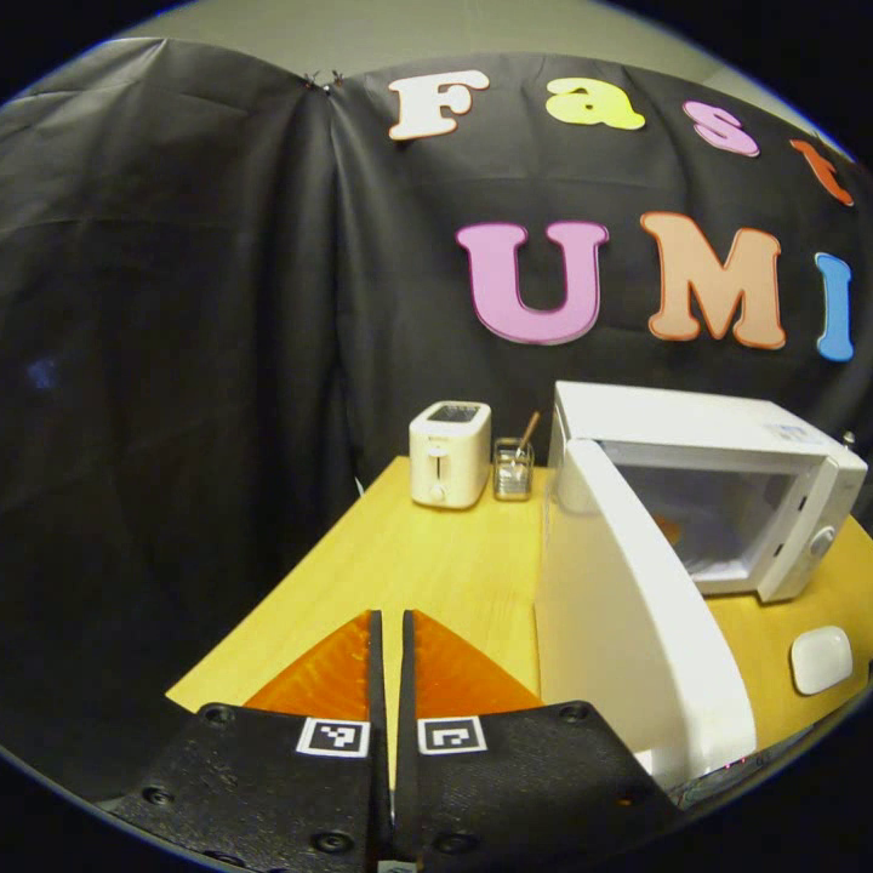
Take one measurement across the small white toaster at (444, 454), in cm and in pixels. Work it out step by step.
Real size ≈ 13.9 cm
Edges: (410, 454), (489, 454)
Size in the image = 489 - 410 = 79 px
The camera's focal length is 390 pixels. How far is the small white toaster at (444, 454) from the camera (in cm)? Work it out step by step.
Distance = focal length × real size / size in the image = 390 × 13.9 / 79 = 68.6 cm
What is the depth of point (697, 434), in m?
0.337
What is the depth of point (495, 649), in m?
0.361
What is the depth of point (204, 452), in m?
0.614
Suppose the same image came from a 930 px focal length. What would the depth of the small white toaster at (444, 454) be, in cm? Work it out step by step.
Distance = focal length × real size / size in the image = 930 × 13.9 / 79 = 163.6 cm
